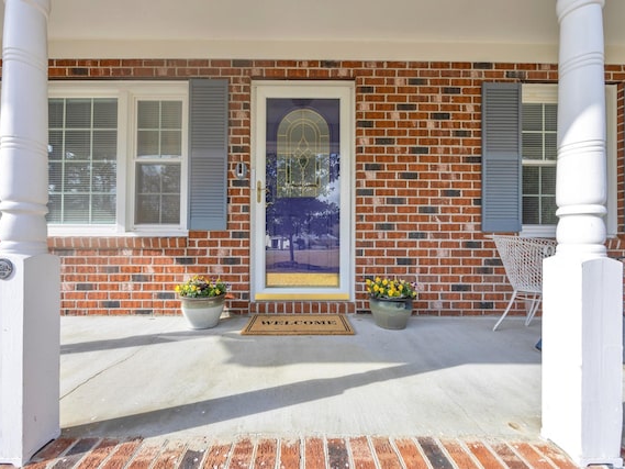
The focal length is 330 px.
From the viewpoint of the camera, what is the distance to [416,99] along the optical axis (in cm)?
329

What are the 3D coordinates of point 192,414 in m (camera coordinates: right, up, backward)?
(-0.56, -0.83, -1.50)

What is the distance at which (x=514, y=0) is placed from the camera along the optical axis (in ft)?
8.72

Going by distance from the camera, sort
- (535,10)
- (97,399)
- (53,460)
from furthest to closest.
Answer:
(535,10)
(97,399)
(53,460)

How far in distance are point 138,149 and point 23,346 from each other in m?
2.56

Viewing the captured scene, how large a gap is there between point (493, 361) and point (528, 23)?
2912 millimetres

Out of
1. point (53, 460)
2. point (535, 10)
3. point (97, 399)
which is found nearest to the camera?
point (53, 460)

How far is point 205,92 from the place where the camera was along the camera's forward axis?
124 inches

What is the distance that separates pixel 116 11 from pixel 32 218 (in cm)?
241

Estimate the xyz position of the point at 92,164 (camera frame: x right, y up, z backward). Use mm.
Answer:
(-2231, 715, -3240)

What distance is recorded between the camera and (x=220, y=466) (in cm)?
117

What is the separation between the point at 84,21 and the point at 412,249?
12.1ft

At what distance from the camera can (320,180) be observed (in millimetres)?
3358

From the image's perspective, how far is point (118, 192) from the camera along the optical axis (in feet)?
10.5

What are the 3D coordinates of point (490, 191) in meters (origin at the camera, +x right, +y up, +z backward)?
(1.74, 0.42, -3.28)

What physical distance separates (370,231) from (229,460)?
7.92 feet

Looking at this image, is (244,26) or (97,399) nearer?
(97,399)

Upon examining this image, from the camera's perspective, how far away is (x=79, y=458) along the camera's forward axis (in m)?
1.20

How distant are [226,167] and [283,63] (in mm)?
1176

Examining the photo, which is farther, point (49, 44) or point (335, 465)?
point (49, 44)

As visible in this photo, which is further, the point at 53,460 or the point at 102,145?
the point at 102,145

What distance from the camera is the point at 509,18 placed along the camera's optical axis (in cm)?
289

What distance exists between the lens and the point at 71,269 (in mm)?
3141
